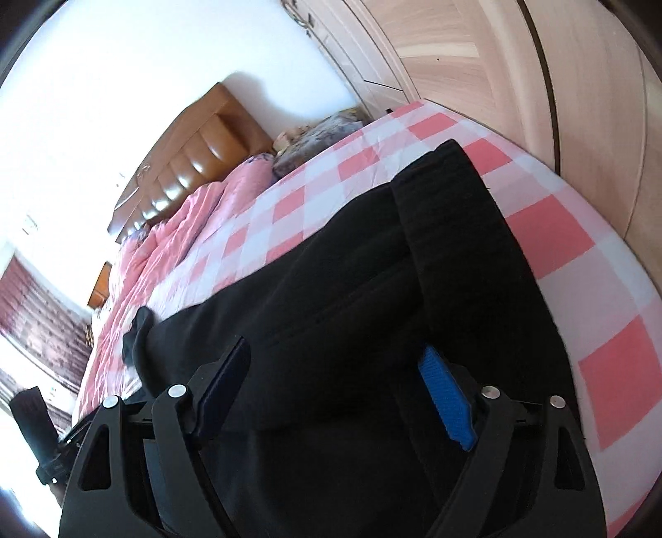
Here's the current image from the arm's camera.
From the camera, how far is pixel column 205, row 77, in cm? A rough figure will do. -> 111 cm.
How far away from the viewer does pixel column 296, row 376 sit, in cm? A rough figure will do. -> 15 cm.
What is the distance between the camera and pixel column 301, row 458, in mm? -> 132 mm.
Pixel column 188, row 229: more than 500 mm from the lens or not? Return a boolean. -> True
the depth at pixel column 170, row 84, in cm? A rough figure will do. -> 107 cm.
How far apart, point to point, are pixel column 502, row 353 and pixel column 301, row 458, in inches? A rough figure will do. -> 5 in.
